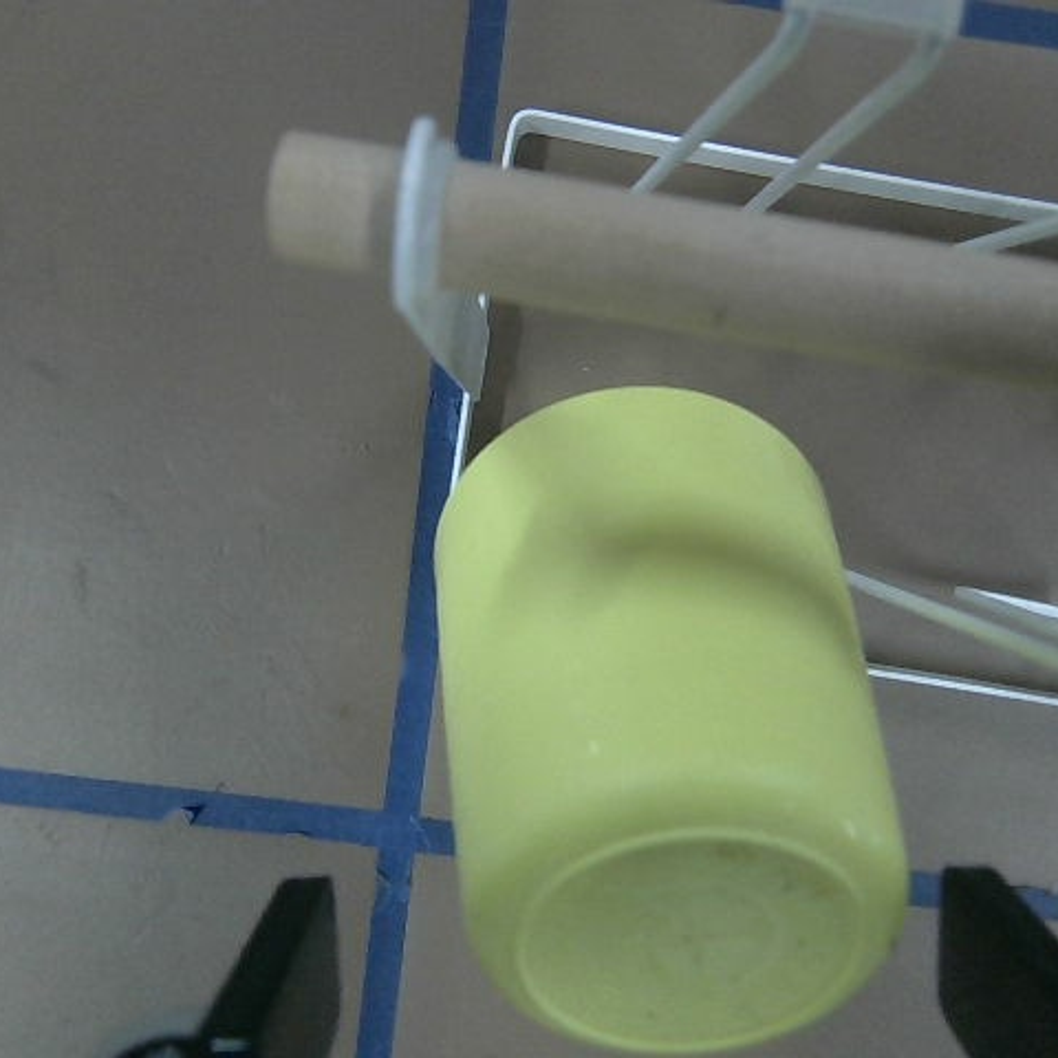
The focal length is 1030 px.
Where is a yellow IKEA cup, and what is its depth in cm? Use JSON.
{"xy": [686, 876], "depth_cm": 12.1}
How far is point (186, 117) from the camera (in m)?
0.27
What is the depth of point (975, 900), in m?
0.13
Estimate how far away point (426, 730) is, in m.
0.28
